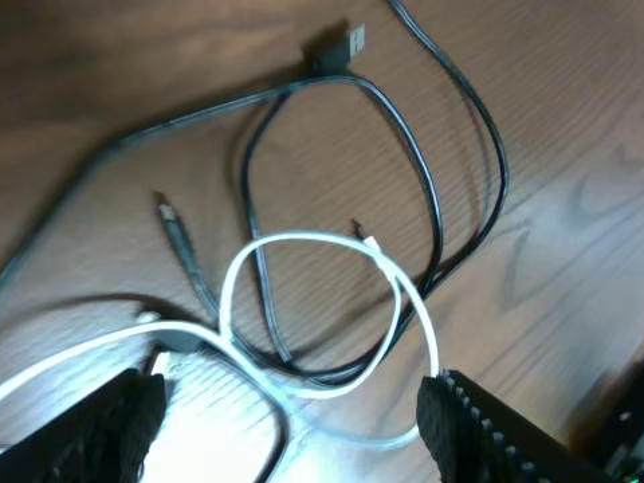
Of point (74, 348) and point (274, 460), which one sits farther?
point (274, 460)

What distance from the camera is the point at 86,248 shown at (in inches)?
6.56

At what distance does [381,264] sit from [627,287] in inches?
11.06

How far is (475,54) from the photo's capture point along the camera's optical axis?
275mm

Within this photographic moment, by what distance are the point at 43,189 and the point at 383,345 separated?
182 millimetres

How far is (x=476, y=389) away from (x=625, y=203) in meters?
0.383

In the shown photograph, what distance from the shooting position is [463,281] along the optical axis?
28.4cm

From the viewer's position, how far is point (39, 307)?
0.523 feet

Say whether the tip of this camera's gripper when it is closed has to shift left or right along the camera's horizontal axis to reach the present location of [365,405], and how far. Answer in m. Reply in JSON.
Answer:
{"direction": "right", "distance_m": 0.032}

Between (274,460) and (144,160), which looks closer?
(144,160)

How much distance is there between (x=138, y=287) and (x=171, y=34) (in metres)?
0.107

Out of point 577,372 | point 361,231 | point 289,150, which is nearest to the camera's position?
point 289,150

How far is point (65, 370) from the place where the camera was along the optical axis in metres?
0.166

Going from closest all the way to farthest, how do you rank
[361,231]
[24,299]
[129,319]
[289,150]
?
[24,299] < [129,319] < [289,150] < [361,231]

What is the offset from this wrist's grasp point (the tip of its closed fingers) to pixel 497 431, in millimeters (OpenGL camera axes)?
(35, 4, 25)

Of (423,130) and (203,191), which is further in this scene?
(423,130)

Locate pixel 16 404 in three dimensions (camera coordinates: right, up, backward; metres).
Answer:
(-0.117, -0.062, -0.158)

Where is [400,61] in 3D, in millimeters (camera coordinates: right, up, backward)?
(43, 100, -244)

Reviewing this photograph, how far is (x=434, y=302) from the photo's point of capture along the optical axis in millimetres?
272

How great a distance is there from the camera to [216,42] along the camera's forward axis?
0.188 metres

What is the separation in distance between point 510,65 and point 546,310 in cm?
17.9

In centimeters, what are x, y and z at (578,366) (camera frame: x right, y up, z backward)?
(20.8, -10.2, -36.6)

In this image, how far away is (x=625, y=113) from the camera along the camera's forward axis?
37.4cm

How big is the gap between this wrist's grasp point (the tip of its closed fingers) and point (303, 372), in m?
0.135

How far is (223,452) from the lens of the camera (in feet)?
0.673

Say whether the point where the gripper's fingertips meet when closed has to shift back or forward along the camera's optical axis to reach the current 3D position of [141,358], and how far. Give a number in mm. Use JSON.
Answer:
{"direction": "forward", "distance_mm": 86}

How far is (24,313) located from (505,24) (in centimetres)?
31.3
